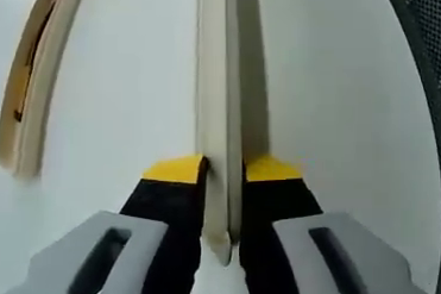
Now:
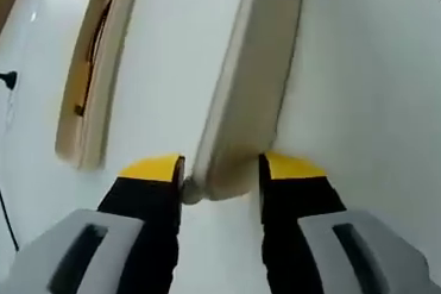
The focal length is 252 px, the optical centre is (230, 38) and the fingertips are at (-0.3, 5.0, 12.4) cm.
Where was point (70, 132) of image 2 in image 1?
[9, 138]
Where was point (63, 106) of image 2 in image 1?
[3, 111]
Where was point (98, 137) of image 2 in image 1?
[35, 145]
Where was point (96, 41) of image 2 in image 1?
[38, 44]
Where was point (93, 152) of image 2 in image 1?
[29, 161]
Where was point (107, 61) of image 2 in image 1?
[47, 66]
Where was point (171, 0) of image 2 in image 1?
[114, 9]
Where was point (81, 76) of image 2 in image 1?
[20, 81]
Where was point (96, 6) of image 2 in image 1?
[42, 7]
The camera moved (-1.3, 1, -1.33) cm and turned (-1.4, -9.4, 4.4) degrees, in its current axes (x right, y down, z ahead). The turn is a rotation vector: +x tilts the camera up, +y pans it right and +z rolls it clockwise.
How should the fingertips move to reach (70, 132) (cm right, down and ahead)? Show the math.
Match in image 1: (9, 138)
Lens distortion: too large to triangulate
Depth ≈ 19.4 cm
Right of the camera ≈ -15.4 cm
Down from the camera ≈ 9.0 cm
From the fingertips = (right, down, depth) - fingertips = (-15.4, 9.0, 19.4) - (-0.3, 5.0, 12.4) = (-15.1, 4.0, 7.0) cm
Would the fingertips close on that exact spot? no
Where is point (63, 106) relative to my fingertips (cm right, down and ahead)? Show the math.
Match in image 1: (3, 111)
Lens distortion: too large to triangulate
Depth ≈ 19.9 cm
Right of the camera ≈ -16.2 cm
Down from the camera ≈ 6.6 cm
From the fingertips = (right, down, depth) - fingertips = (-16.2, 6.6, 19.9) - (-0.3, 5.0, 12.4) = (-15.9, 1.6, 7.5) cm
Would the fingertips close on that exact spot? no
